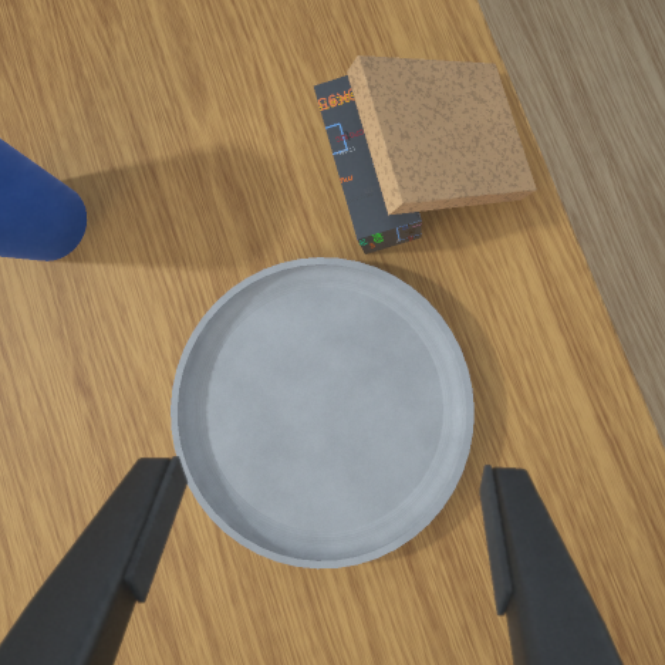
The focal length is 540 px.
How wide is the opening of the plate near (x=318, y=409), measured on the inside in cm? approximately 17.5 cm
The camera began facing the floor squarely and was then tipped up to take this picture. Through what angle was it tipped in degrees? approximately 10 deg
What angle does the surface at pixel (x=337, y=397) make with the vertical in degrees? approximately 90 deg
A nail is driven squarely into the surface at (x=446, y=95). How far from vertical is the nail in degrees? approximately 33 deg
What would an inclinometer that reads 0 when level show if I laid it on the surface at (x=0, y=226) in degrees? approximately 83 deg
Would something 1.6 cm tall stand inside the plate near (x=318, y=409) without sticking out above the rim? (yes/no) no
